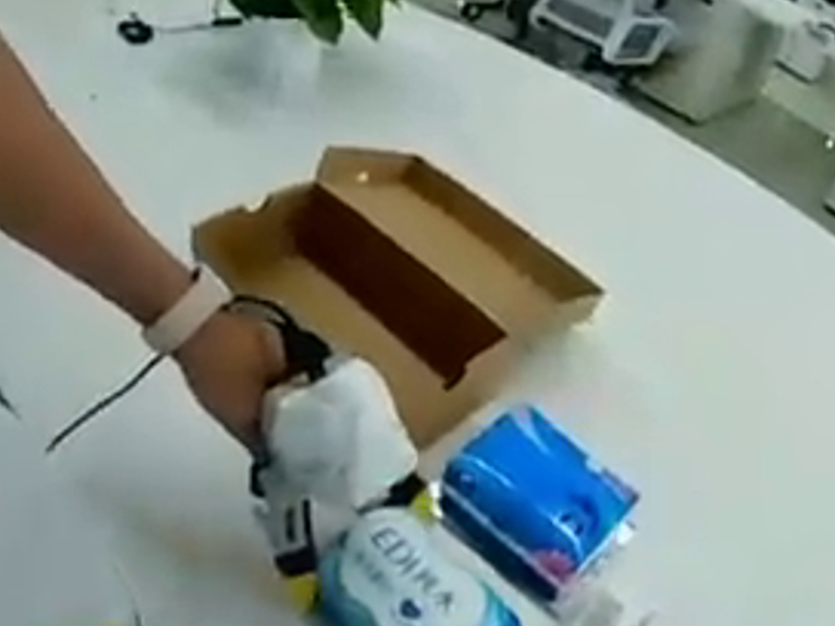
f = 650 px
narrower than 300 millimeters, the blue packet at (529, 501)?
Yes.
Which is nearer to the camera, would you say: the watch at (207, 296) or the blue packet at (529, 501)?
The watch.
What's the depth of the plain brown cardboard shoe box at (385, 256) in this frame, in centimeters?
64.6 centimeters.
